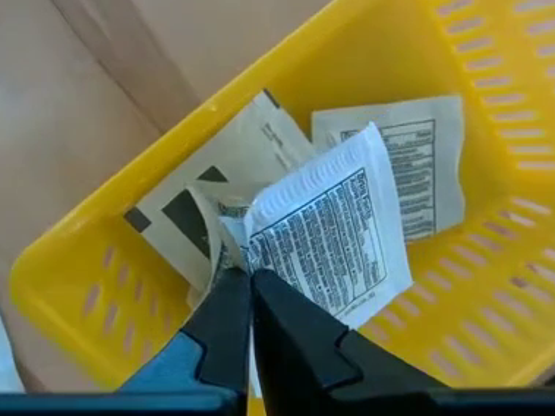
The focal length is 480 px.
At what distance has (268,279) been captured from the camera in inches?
3.93

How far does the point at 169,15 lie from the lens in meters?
0.142

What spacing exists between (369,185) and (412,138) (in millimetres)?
50

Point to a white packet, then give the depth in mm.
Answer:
(325, 246), 120 mm

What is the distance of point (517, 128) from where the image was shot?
0.171 meters

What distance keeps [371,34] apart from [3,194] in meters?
0.127

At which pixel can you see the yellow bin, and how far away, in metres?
(510, 173), 0.184 metres

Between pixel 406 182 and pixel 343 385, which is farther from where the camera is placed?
pixel 406 182

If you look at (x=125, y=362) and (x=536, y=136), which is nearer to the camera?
(x=125, y=362)

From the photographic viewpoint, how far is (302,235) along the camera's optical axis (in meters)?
0.115

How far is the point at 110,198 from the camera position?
0.313 ft

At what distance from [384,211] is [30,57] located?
0.109 metres

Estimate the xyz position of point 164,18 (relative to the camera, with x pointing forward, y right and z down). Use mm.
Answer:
(142, -34, -58)

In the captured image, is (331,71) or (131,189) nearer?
(131,189)

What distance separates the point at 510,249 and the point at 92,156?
141mm

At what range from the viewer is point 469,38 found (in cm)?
15.8

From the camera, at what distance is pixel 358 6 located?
0.102 metres

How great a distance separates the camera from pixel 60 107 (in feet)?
0.452

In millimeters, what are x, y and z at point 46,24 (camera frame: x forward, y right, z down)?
(132, -68, -54)
